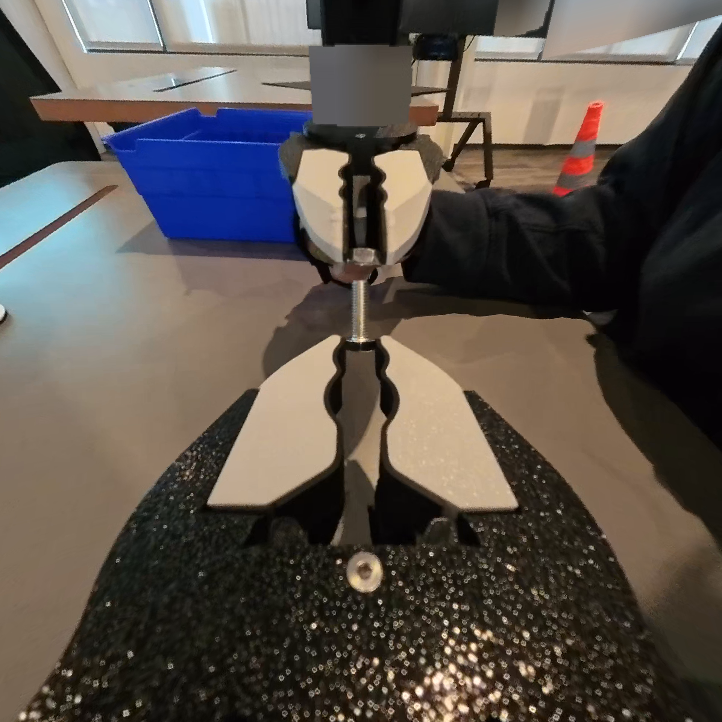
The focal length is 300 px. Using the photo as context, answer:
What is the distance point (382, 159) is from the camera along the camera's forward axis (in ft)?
0.543

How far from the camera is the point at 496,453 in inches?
2.95

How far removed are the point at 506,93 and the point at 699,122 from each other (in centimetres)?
418.9

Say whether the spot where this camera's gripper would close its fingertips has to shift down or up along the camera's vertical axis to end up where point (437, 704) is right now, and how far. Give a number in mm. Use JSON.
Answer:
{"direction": "down", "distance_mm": 52}

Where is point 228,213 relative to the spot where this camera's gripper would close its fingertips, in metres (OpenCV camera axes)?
(-0.151, -0.159, 0.202)

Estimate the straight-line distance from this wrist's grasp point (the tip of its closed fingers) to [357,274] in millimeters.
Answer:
109

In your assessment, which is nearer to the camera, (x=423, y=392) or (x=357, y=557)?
(x=357, y=557)

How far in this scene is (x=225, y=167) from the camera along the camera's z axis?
30.7 cm

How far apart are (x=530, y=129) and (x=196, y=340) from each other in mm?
4591

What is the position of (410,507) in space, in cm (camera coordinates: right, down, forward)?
(1.1, 3.4, 7.0)

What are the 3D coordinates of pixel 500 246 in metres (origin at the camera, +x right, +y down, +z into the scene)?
(0.120, -0.099, 0.262)

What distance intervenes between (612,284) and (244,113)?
509mm

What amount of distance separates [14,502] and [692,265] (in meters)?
0.407

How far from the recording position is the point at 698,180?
0.666 feet

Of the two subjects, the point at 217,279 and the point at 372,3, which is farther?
the point at 217,279

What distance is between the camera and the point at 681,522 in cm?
15.9

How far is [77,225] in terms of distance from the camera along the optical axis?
1.307ft

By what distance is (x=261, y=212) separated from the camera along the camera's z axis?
13.48 inches

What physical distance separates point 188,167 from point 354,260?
0.296m

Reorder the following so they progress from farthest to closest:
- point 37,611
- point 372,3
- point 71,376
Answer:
point 71,376 > point 372,3 > point 37,611

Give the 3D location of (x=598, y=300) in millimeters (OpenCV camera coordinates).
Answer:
(215, -55, 275)

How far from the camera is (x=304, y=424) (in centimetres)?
8.3

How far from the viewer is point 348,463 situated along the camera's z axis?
0.178m

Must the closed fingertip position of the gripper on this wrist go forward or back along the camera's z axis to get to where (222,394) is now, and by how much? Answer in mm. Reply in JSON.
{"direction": "forward", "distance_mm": 68}

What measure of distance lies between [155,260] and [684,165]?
1.569 feet

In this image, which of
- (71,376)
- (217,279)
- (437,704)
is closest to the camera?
(437,704)

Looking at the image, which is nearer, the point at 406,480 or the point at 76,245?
the point at 406,480
